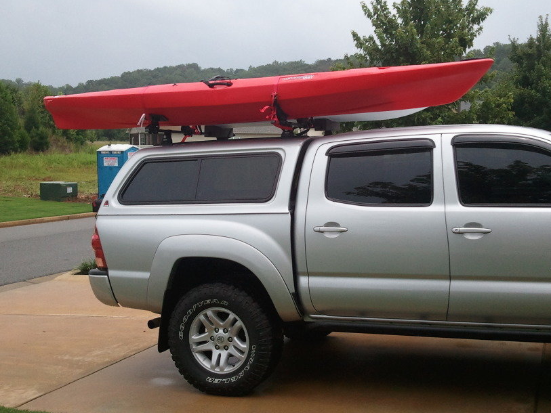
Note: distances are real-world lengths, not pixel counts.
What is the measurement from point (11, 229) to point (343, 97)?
15.3 metres

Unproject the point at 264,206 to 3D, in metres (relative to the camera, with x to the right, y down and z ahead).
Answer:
(-0.08, 0.00, 5.00)

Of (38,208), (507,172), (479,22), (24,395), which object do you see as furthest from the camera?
(38,208)

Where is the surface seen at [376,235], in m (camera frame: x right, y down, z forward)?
(0.69, 0.20, 4.61)

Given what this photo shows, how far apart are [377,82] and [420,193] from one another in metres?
0.88

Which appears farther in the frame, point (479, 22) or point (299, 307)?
point (479, 22)

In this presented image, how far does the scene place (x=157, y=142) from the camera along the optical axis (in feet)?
18.8

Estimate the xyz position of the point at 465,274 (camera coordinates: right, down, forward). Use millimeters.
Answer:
(1247, 447, 4411)

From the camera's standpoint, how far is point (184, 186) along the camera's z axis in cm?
540

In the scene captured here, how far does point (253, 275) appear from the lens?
518 cm

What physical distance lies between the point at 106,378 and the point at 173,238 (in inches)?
57.1

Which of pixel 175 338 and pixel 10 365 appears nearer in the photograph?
pixel 175 338

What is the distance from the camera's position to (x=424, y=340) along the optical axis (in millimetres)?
6477

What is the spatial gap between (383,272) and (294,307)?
0.73 metres

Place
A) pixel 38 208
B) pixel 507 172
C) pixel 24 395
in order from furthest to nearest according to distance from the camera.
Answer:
pixel 38 208 → pixel 24 395 → pixel 507 172

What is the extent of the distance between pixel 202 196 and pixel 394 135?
156 cm

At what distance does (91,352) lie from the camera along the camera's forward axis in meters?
6.49

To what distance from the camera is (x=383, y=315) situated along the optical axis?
469 cm

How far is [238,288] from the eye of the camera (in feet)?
16.7

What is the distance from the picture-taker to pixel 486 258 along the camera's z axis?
4.35m

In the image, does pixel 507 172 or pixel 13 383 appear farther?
pixel 13 383

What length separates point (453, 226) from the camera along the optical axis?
4436 mm

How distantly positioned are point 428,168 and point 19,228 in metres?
15.8
